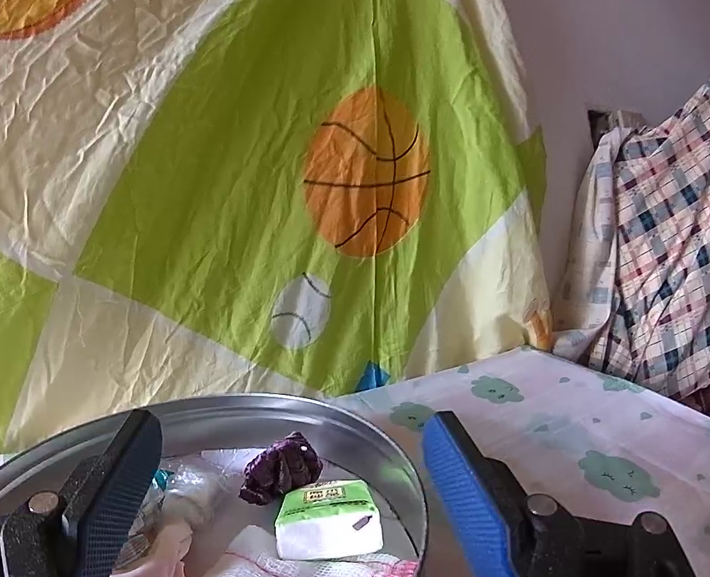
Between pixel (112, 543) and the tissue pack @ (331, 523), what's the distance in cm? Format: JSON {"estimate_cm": 13.2}
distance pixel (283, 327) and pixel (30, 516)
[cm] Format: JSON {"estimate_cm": 34.4}
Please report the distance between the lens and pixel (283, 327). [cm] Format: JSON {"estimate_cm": 40.0}
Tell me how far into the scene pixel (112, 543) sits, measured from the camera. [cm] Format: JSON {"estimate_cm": 7.0}
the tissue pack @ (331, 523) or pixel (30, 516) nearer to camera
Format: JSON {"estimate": "pixel (30, 516)"}
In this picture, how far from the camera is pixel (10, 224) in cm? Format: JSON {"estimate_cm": 27.3}
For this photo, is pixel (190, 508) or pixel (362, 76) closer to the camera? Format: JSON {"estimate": "pixel (190, 508)"}
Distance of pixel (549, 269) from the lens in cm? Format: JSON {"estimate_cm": 52.6}
